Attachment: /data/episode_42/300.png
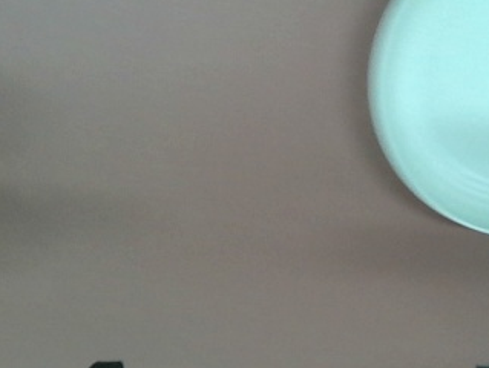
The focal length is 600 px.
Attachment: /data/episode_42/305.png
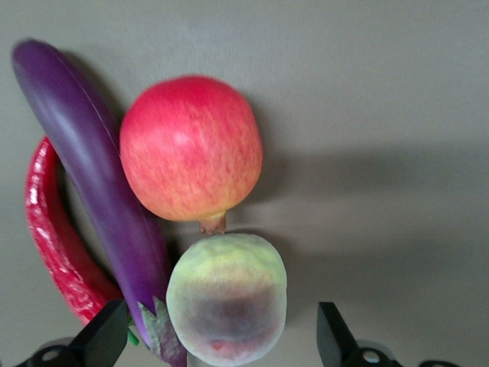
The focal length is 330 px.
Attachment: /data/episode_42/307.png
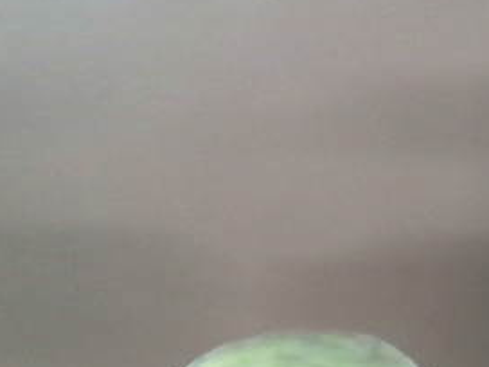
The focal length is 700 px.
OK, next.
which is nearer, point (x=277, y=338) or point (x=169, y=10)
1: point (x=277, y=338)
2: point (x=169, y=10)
1
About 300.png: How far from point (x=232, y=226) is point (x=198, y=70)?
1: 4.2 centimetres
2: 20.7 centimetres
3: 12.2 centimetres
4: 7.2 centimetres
3
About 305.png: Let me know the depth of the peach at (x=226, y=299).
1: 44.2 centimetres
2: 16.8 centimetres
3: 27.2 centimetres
2
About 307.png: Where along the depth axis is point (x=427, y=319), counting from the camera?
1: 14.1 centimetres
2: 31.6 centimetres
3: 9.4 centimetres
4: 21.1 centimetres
2
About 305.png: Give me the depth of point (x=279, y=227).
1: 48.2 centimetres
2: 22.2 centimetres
2
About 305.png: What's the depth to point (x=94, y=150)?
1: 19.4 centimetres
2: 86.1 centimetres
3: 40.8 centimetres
1
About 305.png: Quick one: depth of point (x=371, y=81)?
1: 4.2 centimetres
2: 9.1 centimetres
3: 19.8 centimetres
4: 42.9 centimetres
3
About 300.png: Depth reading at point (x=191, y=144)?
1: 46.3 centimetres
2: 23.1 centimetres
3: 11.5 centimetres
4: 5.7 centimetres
1
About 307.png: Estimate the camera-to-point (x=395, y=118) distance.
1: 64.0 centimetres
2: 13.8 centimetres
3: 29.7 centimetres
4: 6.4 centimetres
3
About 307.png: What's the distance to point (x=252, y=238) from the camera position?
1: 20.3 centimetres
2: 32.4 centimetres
2
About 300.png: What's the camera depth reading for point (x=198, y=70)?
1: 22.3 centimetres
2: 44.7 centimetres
2
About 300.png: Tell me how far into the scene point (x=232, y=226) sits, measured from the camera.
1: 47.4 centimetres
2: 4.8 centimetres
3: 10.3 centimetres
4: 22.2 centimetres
1
